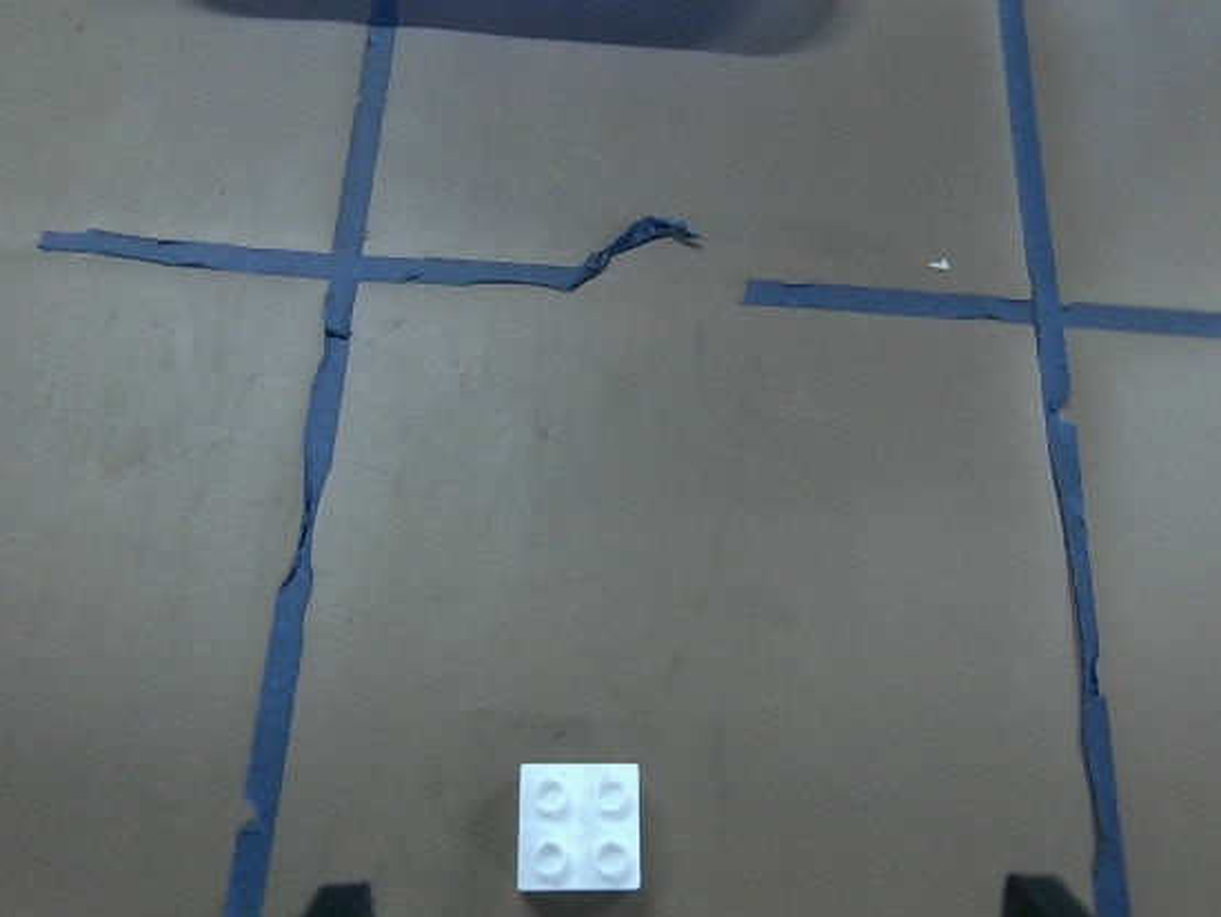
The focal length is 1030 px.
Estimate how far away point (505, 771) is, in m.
0.29
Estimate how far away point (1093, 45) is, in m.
0.39
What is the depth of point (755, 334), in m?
0.34
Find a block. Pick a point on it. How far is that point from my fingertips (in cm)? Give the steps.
Where the fingertips would meet: at (684, 912), depth ≈ 16.0 cm
Block: at (580, 809), depth ≈ 26.8 cm
Ahead = object depth − fingertip depth = 26.8 − 16.0 = 10.8 cm
Right of the fingertips ≈ -2.0 cm
Down from the fingertips ≈ 1.4 cm
Total distance = √(ahead² + right² + down²) = √(10.8² + (-2.0)² + 1.4²) = 11.1 cm
